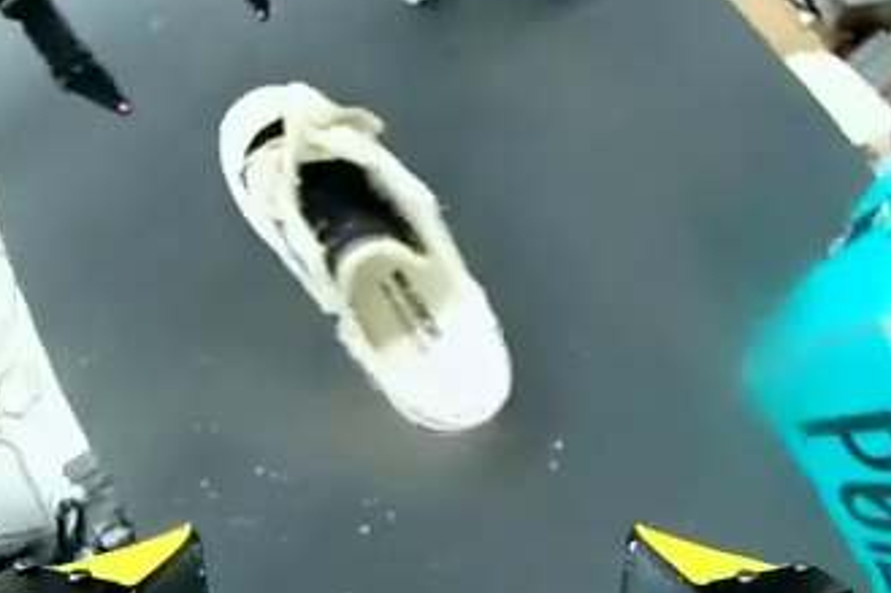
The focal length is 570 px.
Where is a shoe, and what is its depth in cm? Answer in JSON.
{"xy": [364, 255], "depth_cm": 29.3}
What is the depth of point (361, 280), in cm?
32.0
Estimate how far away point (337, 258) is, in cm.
29.1
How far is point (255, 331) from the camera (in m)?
0.37
